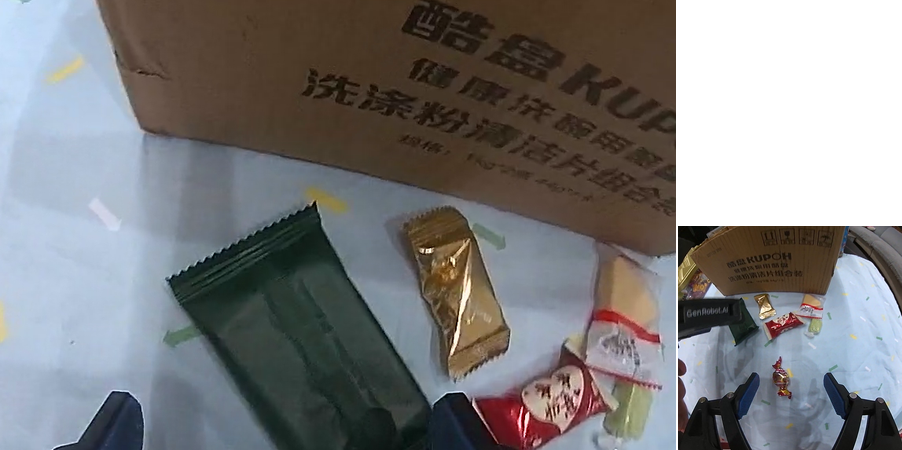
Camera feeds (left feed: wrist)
> What's the distance to the gold packet at pixel column 458, row 302 from the camera position?
[a] 6.1 inches
[b] 10.9 inches
a
> What's the end-to-end length of the gold packet at pixel column 458, row 302?
[a] 2.3 inches
[b] 7.6 inches
[c] 1.2 inches
[d] 4.2 inches
a
